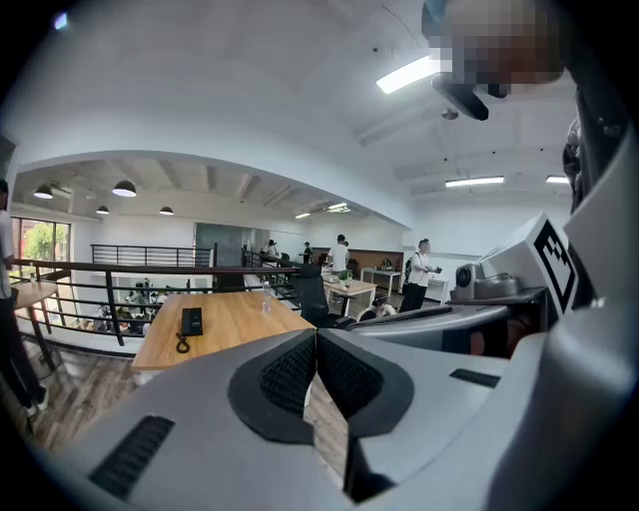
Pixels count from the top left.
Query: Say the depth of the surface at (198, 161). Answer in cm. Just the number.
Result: 119.8
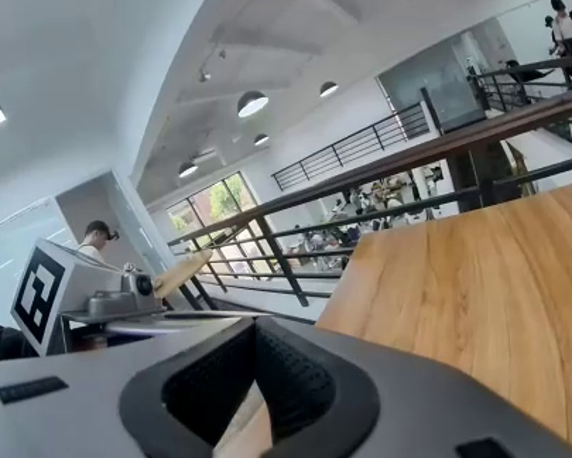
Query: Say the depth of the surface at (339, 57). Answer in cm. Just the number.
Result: 482.0
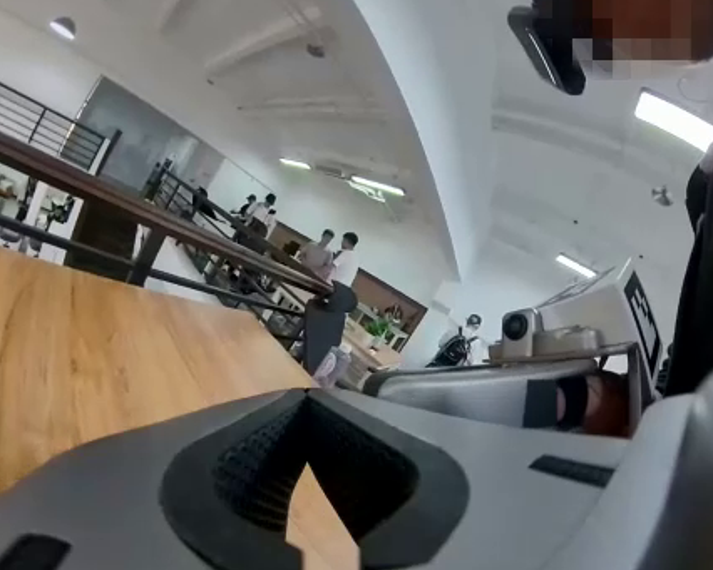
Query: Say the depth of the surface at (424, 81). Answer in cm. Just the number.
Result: 128.1
